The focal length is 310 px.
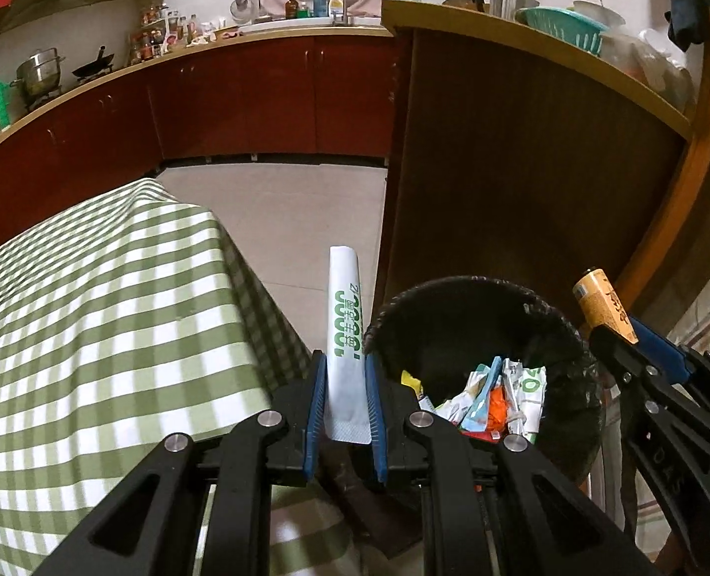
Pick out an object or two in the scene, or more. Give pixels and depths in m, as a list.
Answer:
- bottle (605, 308): 0.119 m
- bin (565, 343): 0.237 m

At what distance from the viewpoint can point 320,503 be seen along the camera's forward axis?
102mm

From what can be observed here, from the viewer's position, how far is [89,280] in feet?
0.56

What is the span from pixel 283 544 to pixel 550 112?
52.4 cm

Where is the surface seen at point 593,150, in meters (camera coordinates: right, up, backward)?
(0.382, 0.217, -0.339)

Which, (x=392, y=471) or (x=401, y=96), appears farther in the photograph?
(x=401, y=96)

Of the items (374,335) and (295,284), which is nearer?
(374,335)

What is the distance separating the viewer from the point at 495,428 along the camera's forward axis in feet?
0.78

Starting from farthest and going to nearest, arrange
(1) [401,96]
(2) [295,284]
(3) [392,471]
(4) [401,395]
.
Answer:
(2) [295,284] > (1) [401,96] > (4) [401,395] > (3) [392,471]

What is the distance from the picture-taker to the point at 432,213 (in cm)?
48.8

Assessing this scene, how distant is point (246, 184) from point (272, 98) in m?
0.47

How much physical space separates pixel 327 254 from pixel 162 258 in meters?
0.91

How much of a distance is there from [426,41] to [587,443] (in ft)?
1.53

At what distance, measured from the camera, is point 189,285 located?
172 mm

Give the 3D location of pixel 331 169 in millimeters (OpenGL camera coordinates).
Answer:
(-123, 630, -1542)

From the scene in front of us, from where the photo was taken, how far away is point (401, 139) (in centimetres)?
41.2

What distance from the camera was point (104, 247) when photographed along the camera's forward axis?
0.649 ft

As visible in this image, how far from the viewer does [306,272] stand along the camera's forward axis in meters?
1.03
